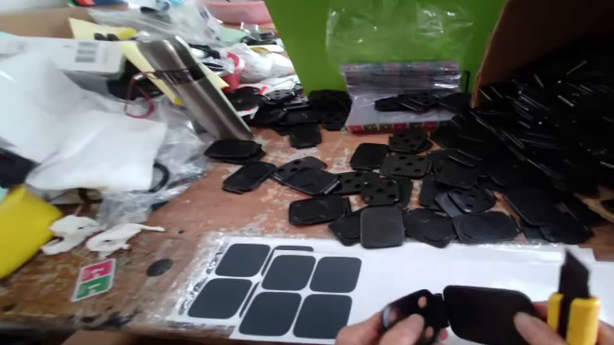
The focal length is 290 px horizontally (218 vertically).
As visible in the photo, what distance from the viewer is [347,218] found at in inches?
16.50

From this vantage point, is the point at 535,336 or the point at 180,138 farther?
the point at 180,138

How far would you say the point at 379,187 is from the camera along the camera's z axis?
44.1cm

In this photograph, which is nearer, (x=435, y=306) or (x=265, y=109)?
(x=435, y=306)

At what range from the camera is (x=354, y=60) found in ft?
1.951

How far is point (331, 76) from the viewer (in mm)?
645

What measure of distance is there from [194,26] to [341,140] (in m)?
0.868

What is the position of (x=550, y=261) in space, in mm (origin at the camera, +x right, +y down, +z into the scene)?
(277, 142, 268)

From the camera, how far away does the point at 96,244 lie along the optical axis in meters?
0.509

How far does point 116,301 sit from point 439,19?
71.0 centimetres

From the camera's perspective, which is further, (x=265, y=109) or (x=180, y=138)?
(x=265, y=109)

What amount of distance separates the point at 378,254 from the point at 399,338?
17.1cm

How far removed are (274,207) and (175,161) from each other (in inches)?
8.80

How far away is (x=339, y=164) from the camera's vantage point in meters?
0.535

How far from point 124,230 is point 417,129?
1.655ft

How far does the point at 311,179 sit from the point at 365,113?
0.218 m

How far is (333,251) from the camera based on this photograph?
38.5 cm

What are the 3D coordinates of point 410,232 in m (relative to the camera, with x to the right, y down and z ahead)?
(0.132, 0.106, 0.366)

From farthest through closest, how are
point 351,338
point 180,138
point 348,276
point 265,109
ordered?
1. point 265,109
2. point 180,138
3. point 348,276
4. point 351,338

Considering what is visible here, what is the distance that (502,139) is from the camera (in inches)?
15.70

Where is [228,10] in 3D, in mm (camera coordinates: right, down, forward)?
(-252, -765, 1245)

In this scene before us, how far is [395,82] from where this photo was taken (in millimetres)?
612

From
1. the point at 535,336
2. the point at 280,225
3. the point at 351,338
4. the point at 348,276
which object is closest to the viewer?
the point at 535,336
